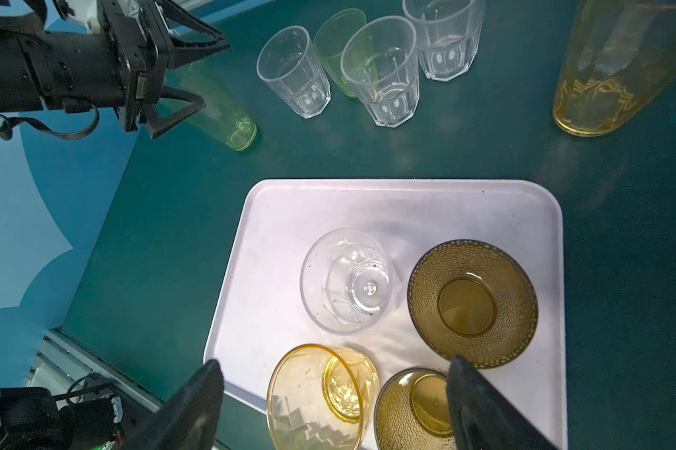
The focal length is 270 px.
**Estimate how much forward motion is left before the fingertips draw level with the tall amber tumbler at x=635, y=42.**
14.3 cm.

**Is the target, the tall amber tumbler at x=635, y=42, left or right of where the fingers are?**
Right.

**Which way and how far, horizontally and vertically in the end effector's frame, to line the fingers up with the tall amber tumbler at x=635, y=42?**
19.9 cm to the right / 11.1 cm up.

